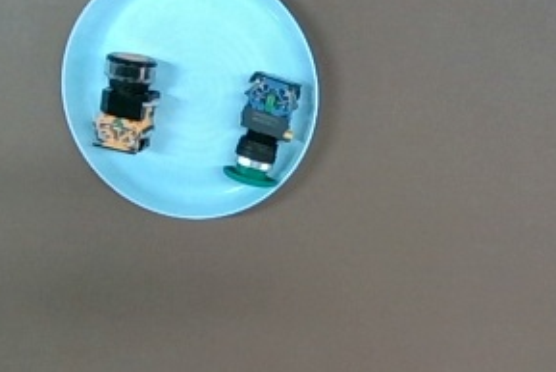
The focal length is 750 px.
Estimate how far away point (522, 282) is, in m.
0.58
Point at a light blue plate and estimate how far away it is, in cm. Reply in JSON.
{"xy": [212, 27], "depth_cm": 53.7}
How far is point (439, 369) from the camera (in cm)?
59.6
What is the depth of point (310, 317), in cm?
58.9
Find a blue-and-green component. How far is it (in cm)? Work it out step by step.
Pixel: (272, 97)
Opposite edges: (250, 185), (278, 78)
Size in pixels = √((278 − 250)² + (185 − 78)²) = 111 px
True size ≈ 7.8 cm
Depth = focal length × true size / size in pixels = 750 × 7.8 / 111 = 52.7 cm
